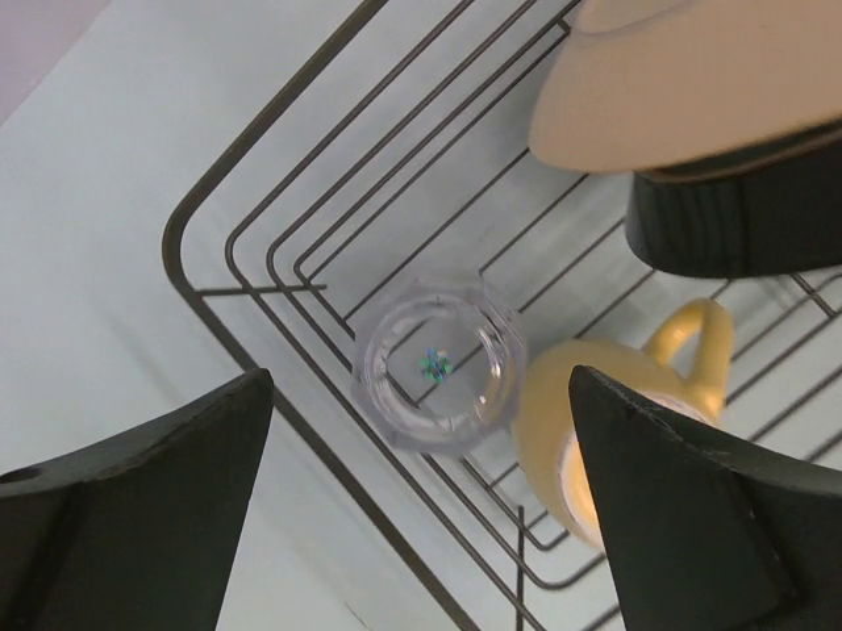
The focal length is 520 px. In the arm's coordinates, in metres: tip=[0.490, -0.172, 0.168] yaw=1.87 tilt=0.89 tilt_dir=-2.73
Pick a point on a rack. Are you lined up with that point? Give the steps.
Rack: at (311, 281)
Going straight down, the gripper lands at: (435, 361)
Gap right in the image: about -0.086 m
Gap up in the image: about 0.037 m
Image right, in the arm's axes = (cos(yaw), sin(yaw)) = (cos(1.87), sin(1.87)) = (-0.295, 0.956)
Image up, in the arm's axes = (-sin(yaw), cos(yaw)) = (-0.956, -0.295)
Move = gap right * image right + gap up * image up = -0.086 * (-0.295, 0.956) + 0.037 * (-0.956, -0.295) = (-0.010, -0.093) m
Goal = tip + move = (0.490, -0.172) + (-0.010, -0.093) = (0.480, -0.265) m
Length of the move = sqrt((-0.010)^2 + (-0.093)^2) = 0.094 m
Lined up (within 0.02 m)? 0.094 >= 0.02, so no
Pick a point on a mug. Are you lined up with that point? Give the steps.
Mug: at (542, 430)
Going straight down, the gripper lands at: (435, 361)
Gap right in the image: about 0.039 m
Gap up in the image: about -0.026 m
Image right, in the arm's axes = (cos(yaw), sin(yaw)) = (cos(1.87), sin(1.87)) = (-0.295, 0.956)
Image up, in the arm's axes = (-sin(yaw), cos(yaw)) = (-0.956, -0.295)
Move = gap right * image right + gap up * image up = 0.039 * (-0.295, 0.956) + (-0.026) * (-0.956, -0.295) = (0.013, 0.045) m
Goal = tip + move = (0.490, -0.172) + (0.013, 0.045) = (0.503, -0.127) m
Length of the move = sqrt(0.013^2 + 0.045^2) = 0.047 m
Lined up (within 0.02 m)? 0.047 >= 0.02, so no
